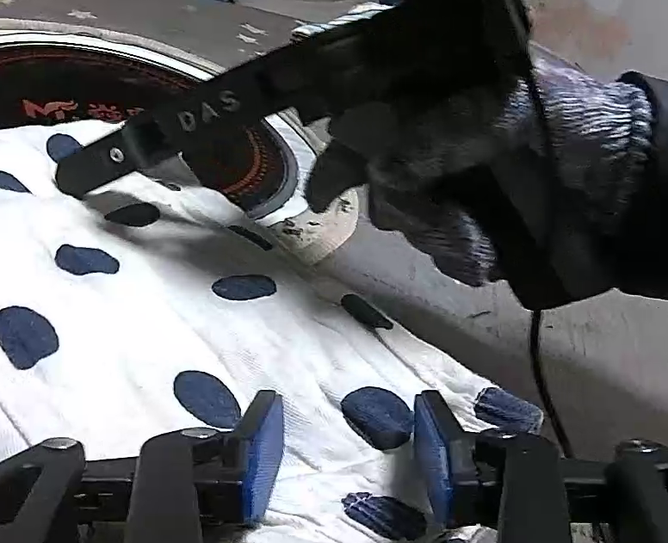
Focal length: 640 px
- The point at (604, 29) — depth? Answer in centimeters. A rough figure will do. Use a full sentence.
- The estimated depth of the point at (604, 29) from the camera is 198 cm.
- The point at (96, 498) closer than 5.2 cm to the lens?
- no
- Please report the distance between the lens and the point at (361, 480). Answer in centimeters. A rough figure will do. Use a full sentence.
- From the lens, the point at (361, 480) is about 15 cm away.
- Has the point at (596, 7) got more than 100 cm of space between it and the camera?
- yes
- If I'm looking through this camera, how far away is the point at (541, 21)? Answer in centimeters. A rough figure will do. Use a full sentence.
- The z-distance from the camera to the point at (541, 21) is 218 cm.
